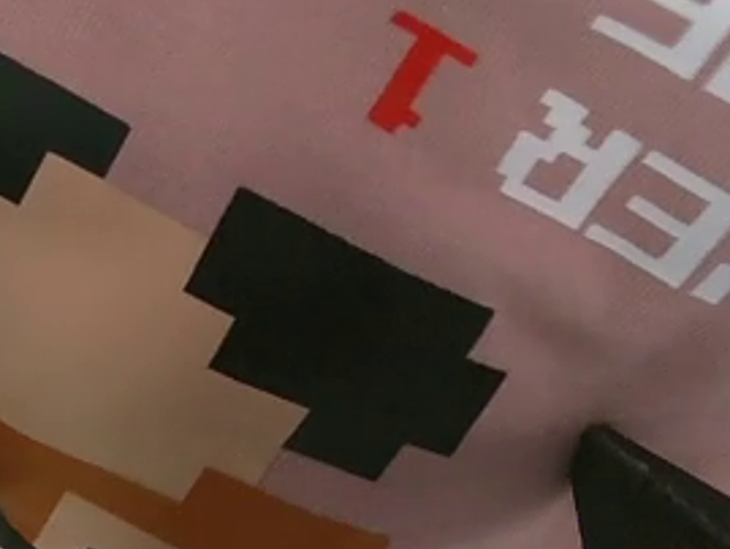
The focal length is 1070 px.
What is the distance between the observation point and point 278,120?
0.121 meters

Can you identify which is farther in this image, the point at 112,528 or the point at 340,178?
the point at 112,528

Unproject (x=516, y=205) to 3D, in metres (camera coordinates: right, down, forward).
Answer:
(0.017, -0.008, 0.125)

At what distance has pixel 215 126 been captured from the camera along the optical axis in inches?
4.76

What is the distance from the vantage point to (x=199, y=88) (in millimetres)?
119

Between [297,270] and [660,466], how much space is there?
5.0 centimetres

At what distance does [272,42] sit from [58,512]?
71 mm

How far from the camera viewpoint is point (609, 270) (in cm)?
12.8

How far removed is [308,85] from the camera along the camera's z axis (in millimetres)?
119

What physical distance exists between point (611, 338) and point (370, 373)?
30 millimetres

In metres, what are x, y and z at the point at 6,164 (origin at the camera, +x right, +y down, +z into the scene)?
(-0.042, -0.013, 0.123)

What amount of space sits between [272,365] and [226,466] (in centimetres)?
1.7

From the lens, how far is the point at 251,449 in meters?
0.139

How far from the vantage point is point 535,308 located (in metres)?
0.130

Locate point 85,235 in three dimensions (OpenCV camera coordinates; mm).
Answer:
(-34, -5, 126)

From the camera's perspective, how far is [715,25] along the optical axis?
114 mm

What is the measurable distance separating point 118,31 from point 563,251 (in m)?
0.057

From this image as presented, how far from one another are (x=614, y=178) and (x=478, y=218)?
0.016 m

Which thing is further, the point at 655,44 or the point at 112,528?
the point at 112,528

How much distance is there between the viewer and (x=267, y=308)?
5.13 inches
